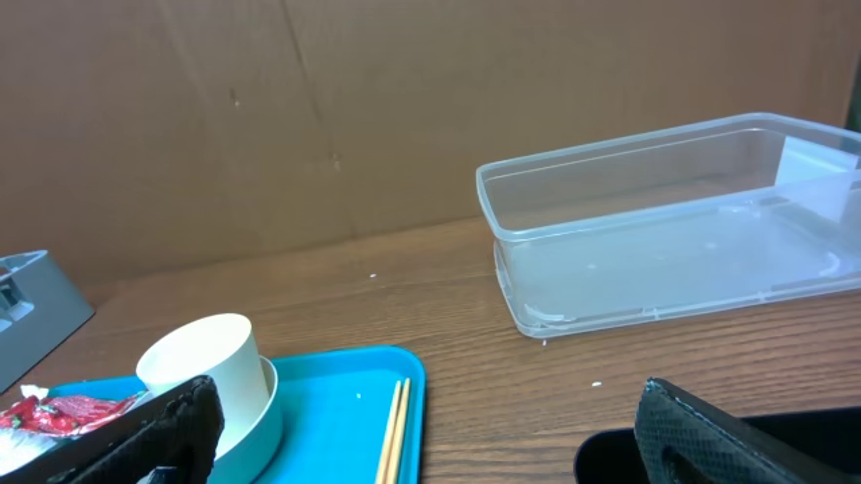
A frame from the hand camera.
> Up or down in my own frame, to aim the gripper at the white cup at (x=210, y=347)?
down
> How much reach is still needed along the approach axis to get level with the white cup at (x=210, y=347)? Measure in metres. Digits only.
0.18
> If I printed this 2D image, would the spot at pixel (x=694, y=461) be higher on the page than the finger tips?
No.
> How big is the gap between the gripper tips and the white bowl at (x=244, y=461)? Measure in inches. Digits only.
10
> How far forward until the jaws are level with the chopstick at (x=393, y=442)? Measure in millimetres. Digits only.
143
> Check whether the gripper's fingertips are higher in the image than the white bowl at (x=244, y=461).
Yes.
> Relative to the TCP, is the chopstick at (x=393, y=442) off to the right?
No.
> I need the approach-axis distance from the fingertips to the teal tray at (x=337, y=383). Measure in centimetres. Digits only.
22
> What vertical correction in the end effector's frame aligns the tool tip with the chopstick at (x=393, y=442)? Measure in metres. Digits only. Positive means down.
0.18
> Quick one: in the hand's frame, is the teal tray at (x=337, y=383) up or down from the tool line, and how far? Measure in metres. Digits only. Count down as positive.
0.20
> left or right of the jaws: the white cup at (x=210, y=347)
left
